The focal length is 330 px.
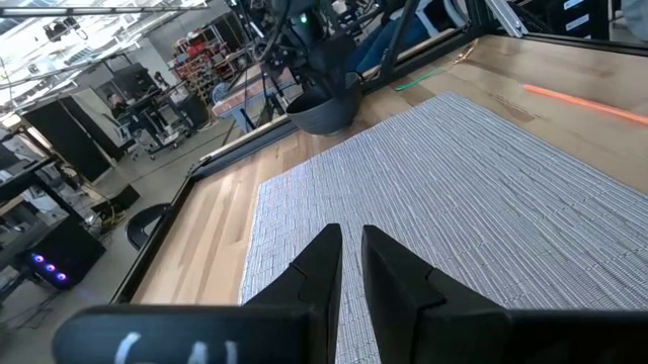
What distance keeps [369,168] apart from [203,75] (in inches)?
184.80

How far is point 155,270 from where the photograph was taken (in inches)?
20.47

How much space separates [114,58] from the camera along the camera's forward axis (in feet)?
13.943

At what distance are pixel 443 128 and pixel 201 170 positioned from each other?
582mm

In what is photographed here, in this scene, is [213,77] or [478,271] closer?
[478,271]

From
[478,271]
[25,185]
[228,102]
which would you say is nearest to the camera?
[478,271]

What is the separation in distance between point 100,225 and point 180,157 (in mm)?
1159

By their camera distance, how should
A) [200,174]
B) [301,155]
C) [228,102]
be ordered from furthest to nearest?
[228,102] → [200,174] → [301,155]

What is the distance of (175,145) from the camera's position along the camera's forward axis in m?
4.635

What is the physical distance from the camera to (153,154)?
186.76 inches

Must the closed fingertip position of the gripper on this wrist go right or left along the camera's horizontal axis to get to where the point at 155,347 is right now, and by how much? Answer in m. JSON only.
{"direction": "left", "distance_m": 0.029}

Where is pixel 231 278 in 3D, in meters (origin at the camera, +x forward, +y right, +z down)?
(0.404, -0.118, 0.116)

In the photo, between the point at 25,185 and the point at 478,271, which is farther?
the point at 25,185

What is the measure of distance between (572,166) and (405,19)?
1.556 ft

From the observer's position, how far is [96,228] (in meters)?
3.613

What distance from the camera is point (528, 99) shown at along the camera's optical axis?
0.411 m

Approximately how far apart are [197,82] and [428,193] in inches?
188.70

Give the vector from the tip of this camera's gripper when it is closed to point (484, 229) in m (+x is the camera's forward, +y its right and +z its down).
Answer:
(0.174, 0.127, 0.019)

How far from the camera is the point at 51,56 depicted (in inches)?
159.39

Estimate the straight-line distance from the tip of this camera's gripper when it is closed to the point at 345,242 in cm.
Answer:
25.1

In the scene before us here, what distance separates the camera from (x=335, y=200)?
434mm

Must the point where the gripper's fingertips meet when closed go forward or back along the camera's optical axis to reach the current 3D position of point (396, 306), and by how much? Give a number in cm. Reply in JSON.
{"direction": "back", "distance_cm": 3.8}

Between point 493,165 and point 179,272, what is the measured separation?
17.32 inches

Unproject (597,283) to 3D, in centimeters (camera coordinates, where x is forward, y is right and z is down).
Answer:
(20.7, 17.4, 6.3)

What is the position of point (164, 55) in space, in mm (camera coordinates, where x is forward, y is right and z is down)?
(4430, -2206, -1772)

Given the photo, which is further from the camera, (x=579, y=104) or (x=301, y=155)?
(x=301, y=155)

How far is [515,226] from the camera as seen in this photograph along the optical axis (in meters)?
0.270
